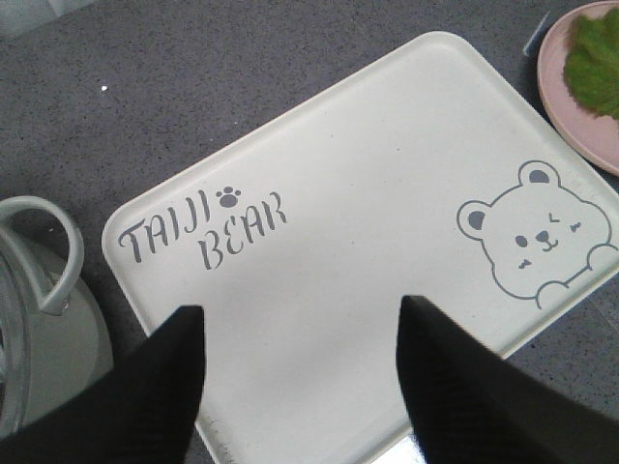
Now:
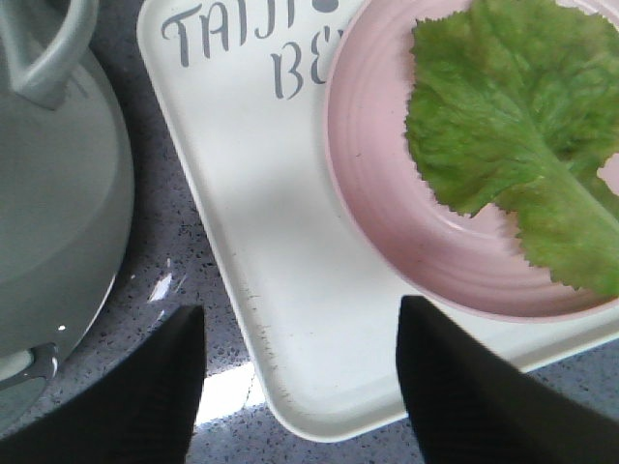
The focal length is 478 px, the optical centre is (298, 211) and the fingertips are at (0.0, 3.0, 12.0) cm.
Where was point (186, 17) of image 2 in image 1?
[135, 229]
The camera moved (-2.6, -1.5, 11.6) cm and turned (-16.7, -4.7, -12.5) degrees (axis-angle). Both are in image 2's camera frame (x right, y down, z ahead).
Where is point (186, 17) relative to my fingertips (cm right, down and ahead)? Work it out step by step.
Match in image 1: (135, 229)
Lens distortion: small
Without the rotation = (135, 229) rotated by (16.7, 4.7, 12.5) degrees = (187, 57)
Shift in y = 57 - 17 = 40 px
Pixels from centre = 57 - 211 = -154 px
Depth = (focal length * move down - pixels from centre * move ahead) / shift = (478 * (-1.5) - (-154) * 11.6) / 40 = (-717 - (-1786.4)) / 40 = 1069.4 / 40 = 26.7 cm
Right of the camera = (x - centre x) * depth / focal length = (186 - 298) * 26.7 / 478 = -6.3 cm
Down from the camera = (y - centre y) * depth / focal length = (17 - 211) * 26.7 / 478 = -10.8 cm
Offset = (right, down, depth) - fingertips = (-6.3, -10.8, 26.7) - (0.0, 3.0, 12.0) = (-6.3, -13.8, 14.7) cm
Between the fingers? no
